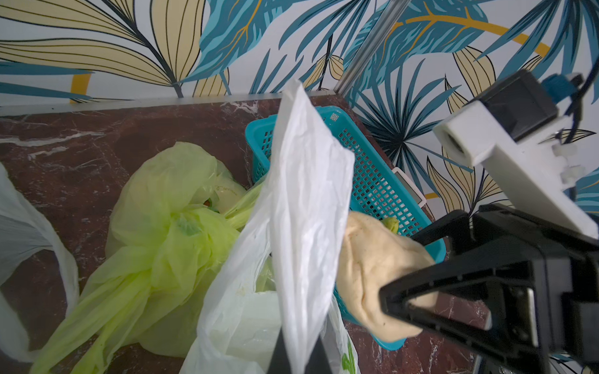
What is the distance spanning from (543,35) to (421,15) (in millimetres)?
257

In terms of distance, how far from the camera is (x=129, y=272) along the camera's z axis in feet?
0.611

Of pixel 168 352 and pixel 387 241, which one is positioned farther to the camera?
pixel 168 352

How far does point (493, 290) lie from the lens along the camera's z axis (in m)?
0.128

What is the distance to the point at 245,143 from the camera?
458 millimetres

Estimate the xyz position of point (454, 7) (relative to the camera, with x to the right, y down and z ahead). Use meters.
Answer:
(0.373, -0.405, 0.535)

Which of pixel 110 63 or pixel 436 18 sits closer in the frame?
pixel 110 63

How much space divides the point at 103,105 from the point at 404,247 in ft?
1.581

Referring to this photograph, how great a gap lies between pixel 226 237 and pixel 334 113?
0.367 metres

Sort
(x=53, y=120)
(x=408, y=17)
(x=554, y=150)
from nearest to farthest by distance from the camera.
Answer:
(x=554, y=150) < (x=53, y=120) < (x=408, y=17)

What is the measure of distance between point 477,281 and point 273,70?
1.856 feet

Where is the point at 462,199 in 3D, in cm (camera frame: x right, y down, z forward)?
(45.6, 3.1, 62.5)

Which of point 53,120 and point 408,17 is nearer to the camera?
point 53,120

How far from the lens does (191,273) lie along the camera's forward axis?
0.640ft

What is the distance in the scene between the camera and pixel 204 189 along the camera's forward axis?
0.825 feet

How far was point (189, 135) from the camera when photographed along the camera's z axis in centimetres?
40.6

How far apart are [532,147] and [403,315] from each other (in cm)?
11.9

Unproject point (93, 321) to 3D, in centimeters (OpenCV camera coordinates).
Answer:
(-15.7, 9.6, 16.7)

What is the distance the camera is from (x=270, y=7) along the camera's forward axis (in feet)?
1.404

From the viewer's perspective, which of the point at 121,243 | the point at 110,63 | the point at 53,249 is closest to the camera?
the point at 121,243

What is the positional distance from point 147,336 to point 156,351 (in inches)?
0.75

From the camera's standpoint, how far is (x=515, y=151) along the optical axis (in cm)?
12.4

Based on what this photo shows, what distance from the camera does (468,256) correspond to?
12.9cm
